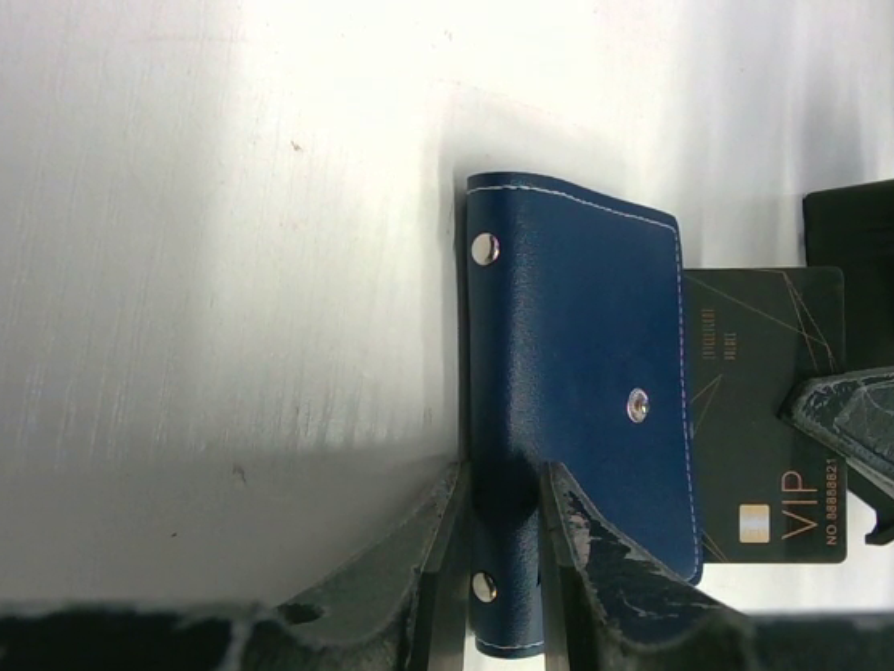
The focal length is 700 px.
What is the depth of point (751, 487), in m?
0.20
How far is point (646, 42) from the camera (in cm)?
21.5
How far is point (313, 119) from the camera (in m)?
0.12
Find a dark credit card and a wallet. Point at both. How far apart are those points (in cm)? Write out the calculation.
Dark credit card: at (763, 313), depth ≈ 20.2 cm
Wallet: at (573, 381), depth ≈ 15.9 cm
Difference across the image ≈ 6.2 cm
Depth difference = 20.2 - 15.9 = 4.3 cm
Total distance = sqrt(difference across the image^2 + depth difference^2) = sqrt(6.2^2 + 4.3^2) = 7.5 cm
